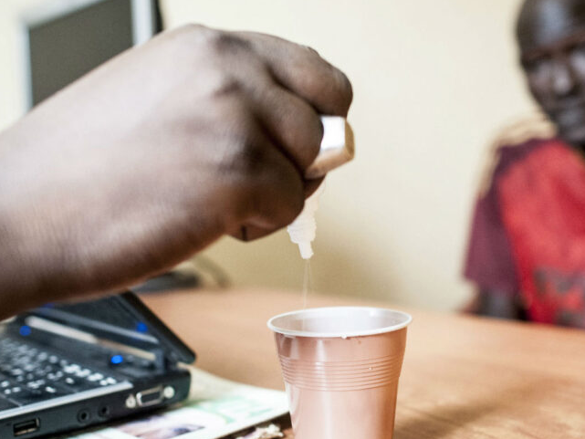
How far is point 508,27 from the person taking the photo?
211 centimetres

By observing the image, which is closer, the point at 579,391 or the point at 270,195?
the point at 270,195

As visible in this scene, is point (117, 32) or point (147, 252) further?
point (117, 32)

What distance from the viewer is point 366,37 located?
157 cm

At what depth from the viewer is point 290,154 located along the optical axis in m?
0.39

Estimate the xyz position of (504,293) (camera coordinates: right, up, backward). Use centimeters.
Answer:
(55, -19, -172)

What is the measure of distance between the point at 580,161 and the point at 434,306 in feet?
1.89

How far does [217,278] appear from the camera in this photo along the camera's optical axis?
1556mm

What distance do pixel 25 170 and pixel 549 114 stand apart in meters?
1.58

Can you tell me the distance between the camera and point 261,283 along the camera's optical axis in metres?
1.47

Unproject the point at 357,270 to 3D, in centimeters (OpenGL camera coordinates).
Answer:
(16, -12, -161)

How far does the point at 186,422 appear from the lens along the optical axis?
1.89 feet

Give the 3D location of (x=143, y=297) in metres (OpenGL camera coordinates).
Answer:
(-0.30, -0.16, -1.35)

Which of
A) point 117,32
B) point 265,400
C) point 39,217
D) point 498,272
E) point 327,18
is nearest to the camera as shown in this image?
point 39,217

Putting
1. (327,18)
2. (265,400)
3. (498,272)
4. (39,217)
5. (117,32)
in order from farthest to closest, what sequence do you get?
(498,272) > (327,18) > (117,32) > (265,400) > (39,217)

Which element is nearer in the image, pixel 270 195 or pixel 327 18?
pixel 270 195

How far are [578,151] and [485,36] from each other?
547 mm

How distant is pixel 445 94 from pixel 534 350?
122 centimetres

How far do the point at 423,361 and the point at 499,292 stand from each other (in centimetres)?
101

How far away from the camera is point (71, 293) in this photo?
0.35 metres

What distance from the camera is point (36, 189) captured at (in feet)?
1.07

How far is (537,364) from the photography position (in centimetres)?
77

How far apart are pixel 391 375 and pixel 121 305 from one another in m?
0.30
